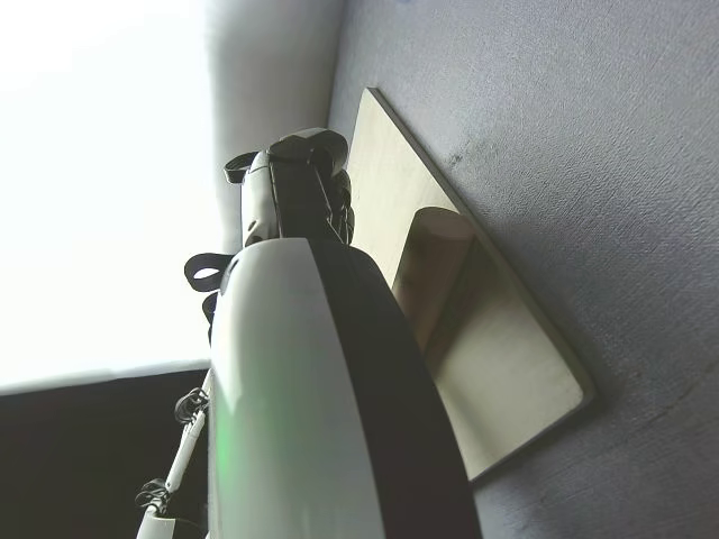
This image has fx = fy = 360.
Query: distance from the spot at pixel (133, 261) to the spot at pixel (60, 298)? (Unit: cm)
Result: Looks like 10.6 cm.
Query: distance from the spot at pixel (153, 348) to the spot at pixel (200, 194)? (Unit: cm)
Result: Looks like 26.5 cm.
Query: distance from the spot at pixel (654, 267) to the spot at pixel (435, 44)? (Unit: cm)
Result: Looks like 14.9 cm.
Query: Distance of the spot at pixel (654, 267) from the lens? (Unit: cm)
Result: Its depth is about 9.6 cm.
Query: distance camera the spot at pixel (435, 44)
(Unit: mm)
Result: The camera is 173 mm from the spot at pixel (435, 44).
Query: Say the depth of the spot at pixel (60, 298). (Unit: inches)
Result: I'd say 15.9 in.
